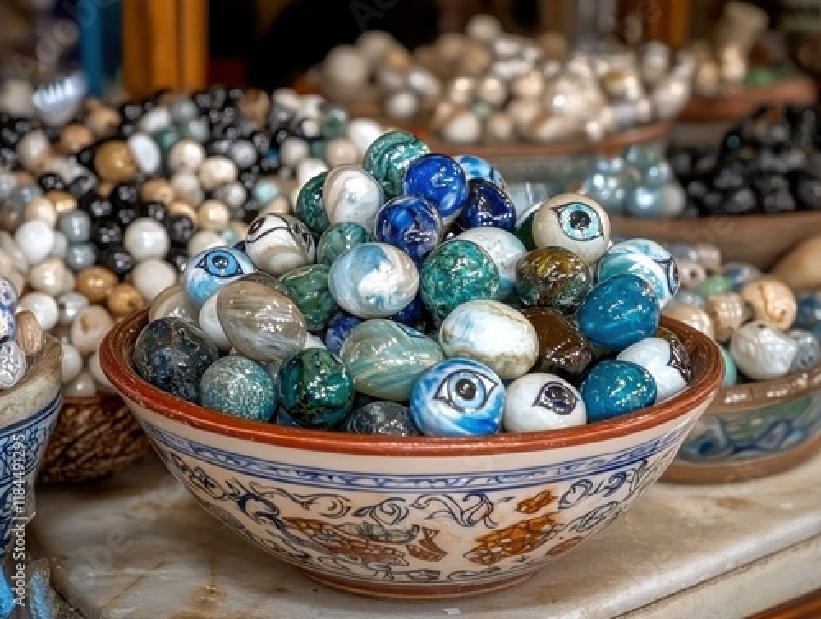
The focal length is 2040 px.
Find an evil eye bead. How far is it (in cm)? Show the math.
Pixel: (458, 399)
Endpoints: (411, 401), (504, 398)
Apparent size = √((504 - 411)² + (401 - 398)²) = 93 px
Real size ≈ 3.5 cm
Depth = focal length · real size / apparent size = 2040 · 3.5 / 93 = 76.8 cm
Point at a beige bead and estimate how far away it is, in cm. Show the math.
Pixel: (770, 301)
Endpoints: (747, 283), (793, 320)
Apparent size = √((793 - 747)² + (320 - 283)²) = 59 px
Real size ≈ 3.0 cm
Depth = focal length · real size / apparent size = 2040 · 3.0 / 59 = 103.7 cm
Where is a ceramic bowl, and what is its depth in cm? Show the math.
Pixel: (411, 483)
Endpoints: (165, 463), (657, 478)
Apparent size = √((657 - 165)² + (478 - 463)²) = 492 px
Real size ≈ 18.7 cm
Depth = focal length · real size / apparent size = 2040 · 18.7 / 492 = 77.5 cm
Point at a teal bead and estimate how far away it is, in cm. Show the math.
Pixel: (388, 358)
Endpoints: (340, 357), (442, 358)
Apparent size = √((442 - 340)² + (358 - 357)²) = 102 px
Real size ≈ 3.9 cm
Depth = focal length · real size / apparent size = 2040 · 3.9 / 102 = 78.0 cm
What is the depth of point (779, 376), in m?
0.963
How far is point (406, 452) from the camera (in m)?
0.745
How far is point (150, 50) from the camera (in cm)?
123.1
